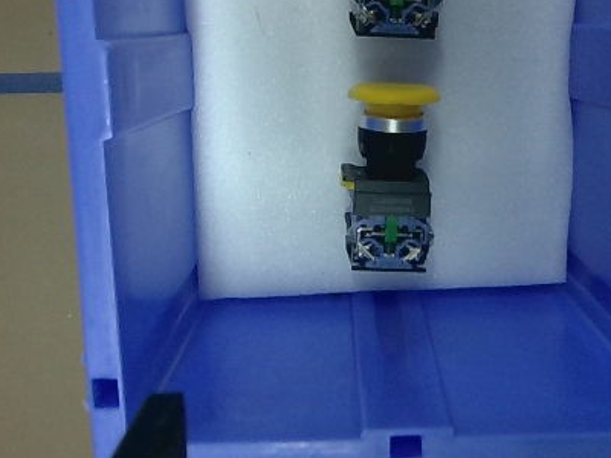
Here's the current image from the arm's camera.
The separation between the fingertips and the blue bin located at x=468, y=377 measures 11.2 cm.
Looking down the gripper's axis, the fingertips are behind the yellow cap located at x=387, y=99 by 13.4 cm.
